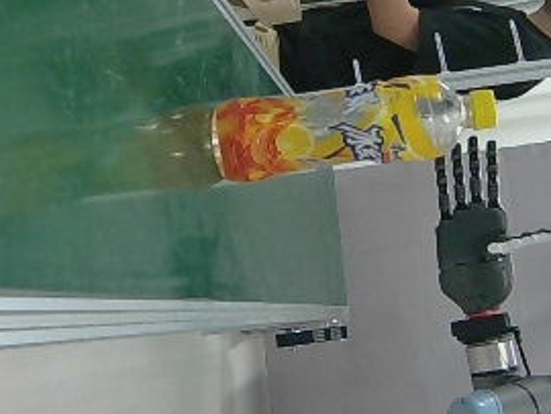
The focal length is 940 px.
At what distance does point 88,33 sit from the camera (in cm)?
46.4

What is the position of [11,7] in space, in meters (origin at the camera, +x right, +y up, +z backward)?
(-0.106, 0.080, -0.376)

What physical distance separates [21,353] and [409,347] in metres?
1.052

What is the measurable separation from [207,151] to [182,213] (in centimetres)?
10.0

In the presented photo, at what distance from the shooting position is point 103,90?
48.0cm

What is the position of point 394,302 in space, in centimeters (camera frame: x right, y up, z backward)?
(22.3, -17.7, -177.5)

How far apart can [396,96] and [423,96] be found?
0.022 m

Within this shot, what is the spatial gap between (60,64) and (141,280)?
0.139m

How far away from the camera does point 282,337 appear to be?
4.902 ft

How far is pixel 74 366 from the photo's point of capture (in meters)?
0.929

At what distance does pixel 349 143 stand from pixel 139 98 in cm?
23.2

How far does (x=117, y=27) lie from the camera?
0.513 m

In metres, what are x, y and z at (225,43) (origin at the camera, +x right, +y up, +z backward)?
(-0.044, 0.142, -0.810)

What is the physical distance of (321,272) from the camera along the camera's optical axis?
1260 mm

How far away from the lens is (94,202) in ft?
1.482

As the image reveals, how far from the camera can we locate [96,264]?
1.470ft

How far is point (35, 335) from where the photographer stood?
1.236 feet

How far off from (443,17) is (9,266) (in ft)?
5.859
